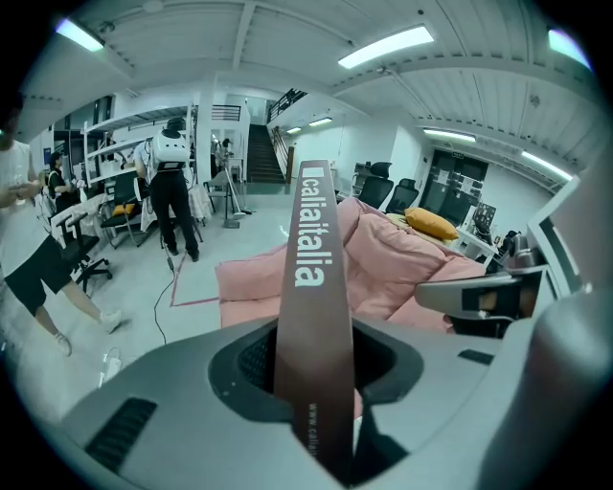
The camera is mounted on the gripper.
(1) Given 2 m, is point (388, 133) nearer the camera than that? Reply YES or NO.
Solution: NO
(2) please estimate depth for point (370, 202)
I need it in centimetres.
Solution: 158.3 cm
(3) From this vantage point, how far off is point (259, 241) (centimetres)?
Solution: 179.7 cm
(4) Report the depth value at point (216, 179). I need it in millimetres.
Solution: 2103 mm
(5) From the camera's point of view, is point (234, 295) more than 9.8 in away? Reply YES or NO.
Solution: YES
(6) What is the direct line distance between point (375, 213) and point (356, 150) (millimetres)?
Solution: 3753 mm
